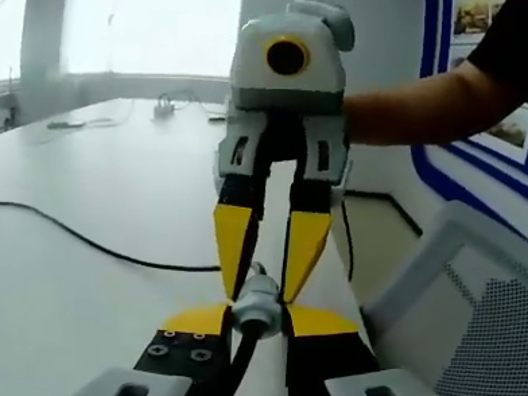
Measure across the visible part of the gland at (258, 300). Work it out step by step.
True size ≈ 1.7 cm
Opposite edges: (237, 300), (278, 300)
Size in pixels = 278 − 237 = 41 px
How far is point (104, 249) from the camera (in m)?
0.34
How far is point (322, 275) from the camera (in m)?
0.35
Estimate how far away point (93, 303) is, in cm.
25.1
